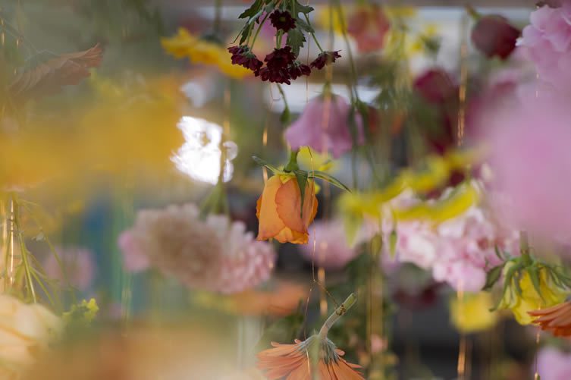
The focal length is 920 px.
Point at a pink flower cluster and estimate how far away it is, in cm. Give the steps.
Pixel: (197, 249)
Opposite edges: (123, 233), (273, 266)
Span in pixels = sqrt((273 - 123)**2 + (266 - 233)**2) = 154 px
Physical span ~ 14.6 cm
Distance from the camera = focal length * physical span / span in pixels = 920 * 14.6 / 154 = 87.2 cm
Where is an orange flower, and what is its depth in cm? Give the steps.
Pixel: (286, 210)
Opposite edges: (280, 242), (291, 175)
Span in pixels = sqrt((291 - 280)**2 + (242 - 175)**2) = 68 px
Physical span ~ 4.7 cm
Distance from the camera = focal length * physical span / span in pixels = 920 * 4.7 / 68 = 63.6 cm
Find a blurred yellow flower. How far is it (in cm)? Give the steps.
Pixel: (202, 53)
Opposite edges: (163, 38), (250, 73)
Span in pixels = sqrt((250 - 163)**2 + (73 - 38)**2) = 94 px
Physical span ~ 8.6 cm
Distance from the camera = focal length * physical span / span in pixels = 920 * 8.6 / 94 = 84.2 cm
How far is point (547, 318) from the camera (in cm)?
67.5
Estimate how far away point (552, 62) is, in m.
0.730
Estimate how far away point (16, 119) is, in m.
0.673
